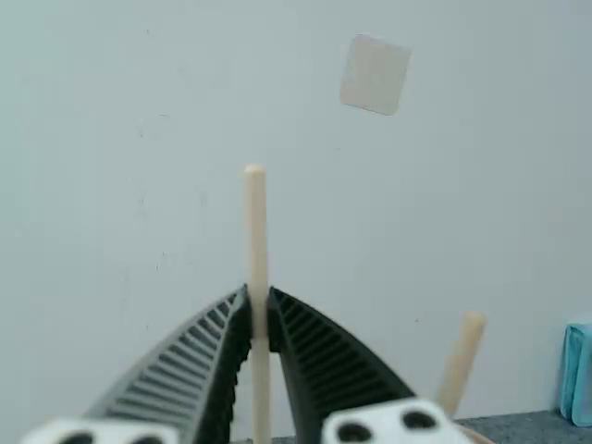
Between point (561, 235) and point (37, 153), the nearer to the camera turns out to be point (37, 153).
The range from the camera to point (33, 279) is 352 mm.
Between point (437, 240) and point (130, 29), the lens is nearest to point (130, 29).
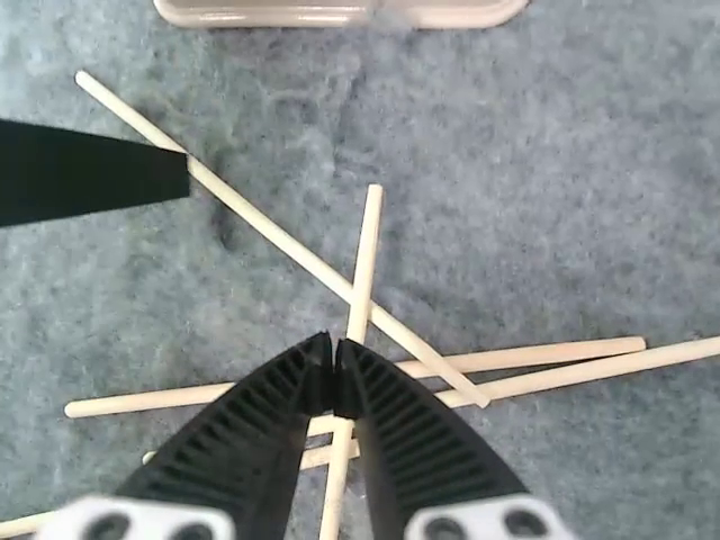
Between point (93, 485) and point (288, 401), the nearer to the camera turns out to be point (288, 401).
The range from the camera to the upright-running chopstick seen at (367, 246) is 169 mm.
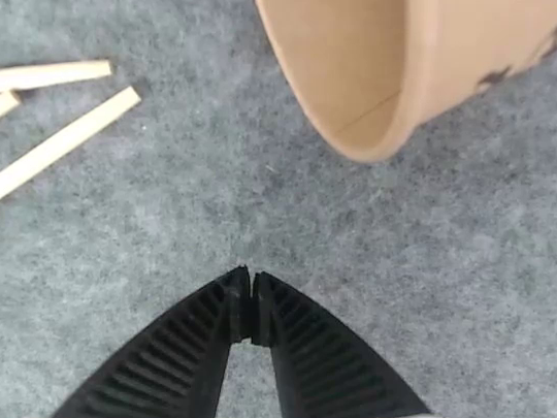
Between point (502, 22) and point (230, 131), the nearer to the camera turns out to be point (502, 22).
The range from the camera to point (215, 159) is 127 mm.
